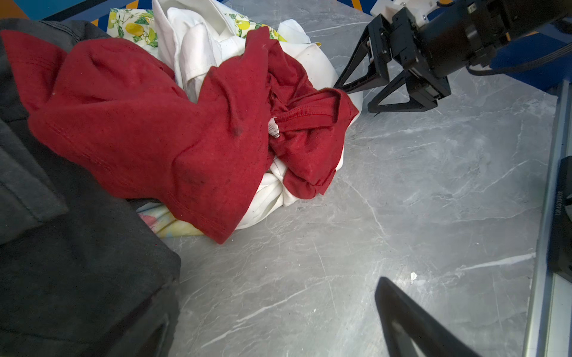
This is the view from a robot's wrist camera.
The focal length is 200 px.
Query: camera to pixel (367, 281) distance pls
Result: 23.8 centimetres
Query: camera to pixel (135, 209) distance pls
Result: 21.4 centimetres
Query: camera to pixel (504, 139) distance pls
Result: 33.5 centimetres
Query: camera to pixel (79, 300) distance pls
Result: 15.9 centimetres
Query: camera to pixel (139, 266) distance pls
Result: 18.7 centimetres
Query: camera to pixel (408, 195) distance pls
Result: 28.8 centimetres
